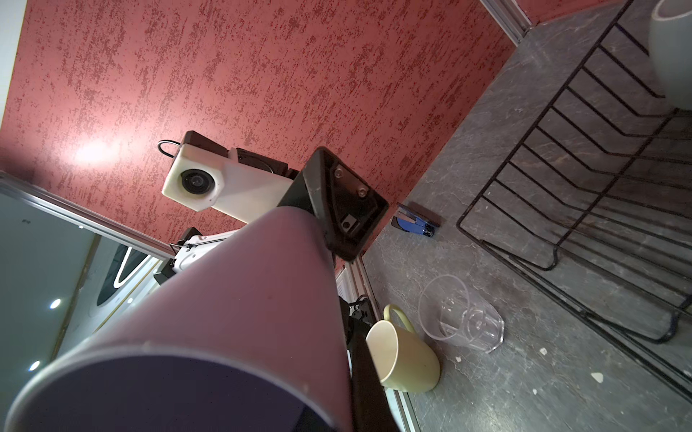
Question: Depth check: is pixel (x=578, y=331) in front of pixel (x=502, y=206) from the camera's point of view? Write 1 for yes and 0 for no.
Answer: 1

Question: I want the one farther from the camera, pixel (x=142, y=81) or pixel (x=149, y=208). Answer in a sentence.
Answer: I think pixel (x=149, y=208).

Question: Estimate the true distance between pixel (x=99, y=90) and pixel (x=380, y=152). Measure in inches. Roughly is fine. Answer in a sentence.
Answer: It's about 28 in.

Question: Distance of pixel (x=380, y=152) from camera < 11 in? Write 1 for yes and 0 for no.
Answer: 0

